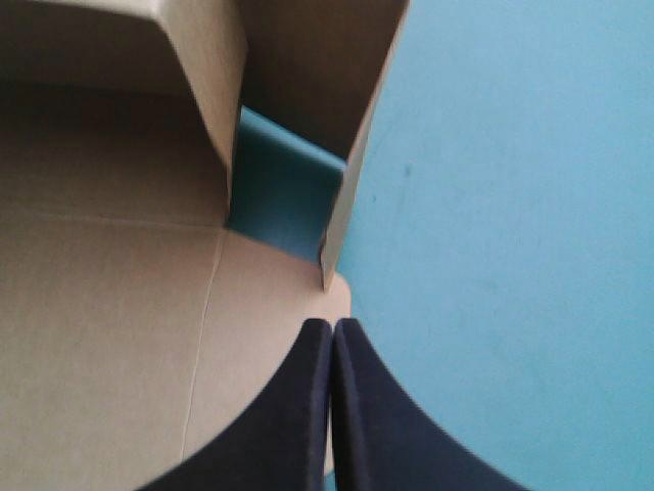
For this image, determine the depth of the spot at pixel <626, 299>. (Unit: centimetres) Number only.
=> 37.8
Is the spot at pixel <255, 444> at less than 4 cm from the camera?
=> no
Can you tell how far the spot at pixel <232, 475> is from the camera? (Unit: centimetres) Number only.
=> 6.1
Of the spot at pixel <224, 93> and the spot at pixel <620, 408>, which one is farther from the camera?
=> spot at pixel <620, 408>
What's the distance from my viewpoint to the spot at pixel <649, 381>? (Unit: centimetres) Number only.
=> 35.5
